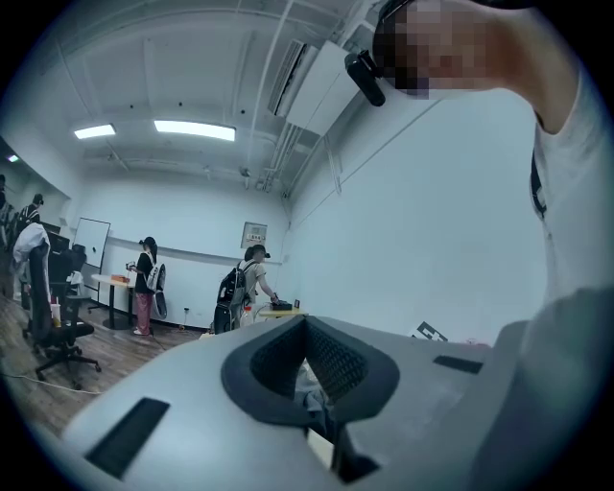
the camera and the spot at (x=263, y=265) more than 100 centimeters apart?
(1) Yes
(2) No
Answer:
(1) Yes
